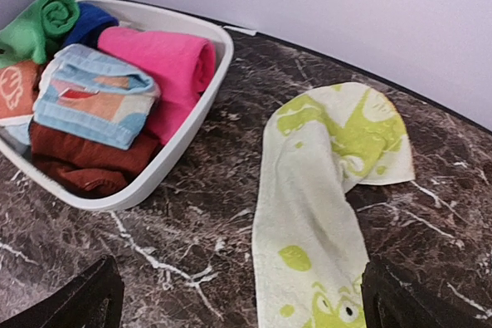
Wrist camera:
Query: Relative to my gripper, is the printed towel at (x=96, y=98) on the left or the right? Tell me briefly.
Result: Left.
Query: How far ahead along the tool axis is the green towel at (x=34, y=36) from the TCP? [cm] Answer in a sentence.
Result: That'd be 22.1 centimetres.
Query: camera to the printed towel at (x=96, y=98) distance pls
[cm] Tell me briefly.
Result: 26.1 centimetres.
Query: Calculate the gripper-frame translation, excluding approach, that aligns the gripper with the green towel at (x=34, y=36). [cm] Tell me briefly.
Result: 24.5 centimetres left and 7.6 centimetres up, roughly.
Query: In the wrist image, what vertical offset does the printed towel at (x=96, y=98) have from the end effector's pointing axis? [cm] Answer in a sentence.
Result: Jog 0.5 centimetres up.
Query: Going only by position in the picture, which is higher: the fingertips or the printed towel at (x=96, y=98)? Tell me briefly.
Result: In the picture, the printed towel at (x=96, y=98) appears higher than the fingertips.
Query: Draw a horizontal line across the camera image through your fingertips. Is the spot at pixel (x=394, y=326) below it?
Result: Yes.
